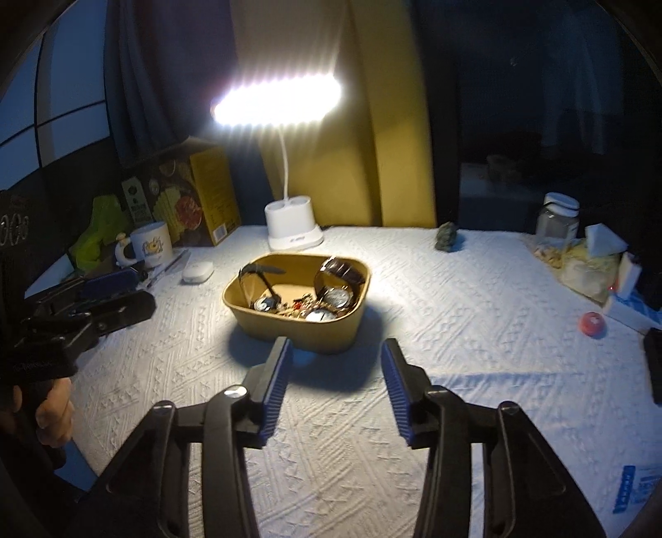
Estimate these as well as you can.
Camera-to-point (210, 92) range (cm)?
41.1 cm

Can you tell how far point (219, 215) is from the camera (cm)?
51.8 cm

Is point (202, 176) less than 100 cm from the camera? Yes or no?
Yes

is point (493, 286) behind point (314, 420) depth-wise
Yes or no?
Yes

Find the distance between point (449, 111) and the camera. Give it in cm.
36.5 cm

Looking at this photo, what's the depth of point (433, 288) (cm)?
32.3 cm

